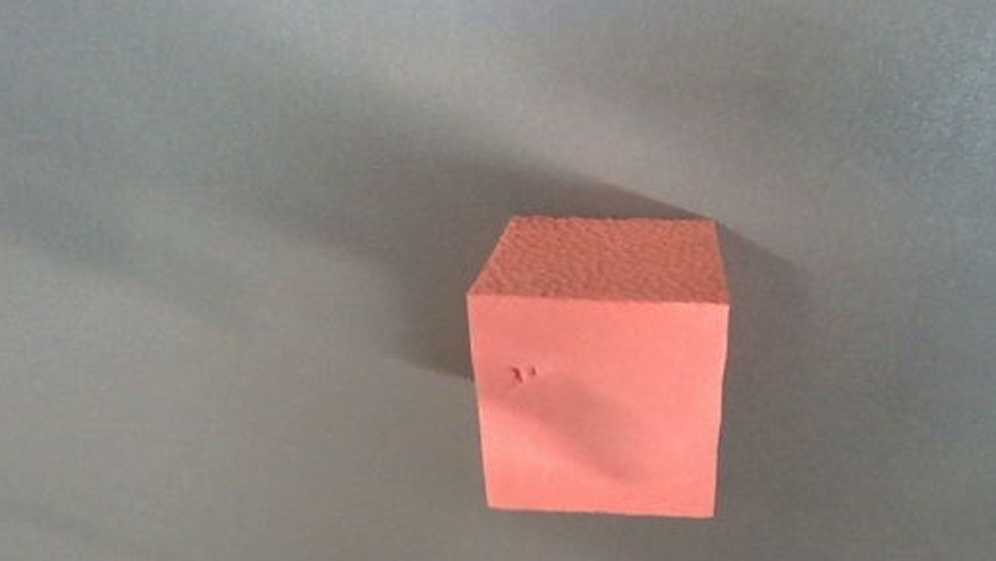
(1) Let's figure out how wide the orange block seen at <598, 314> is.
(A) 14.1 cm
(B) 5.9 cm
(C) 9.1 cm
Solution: (B) 5.9 cm
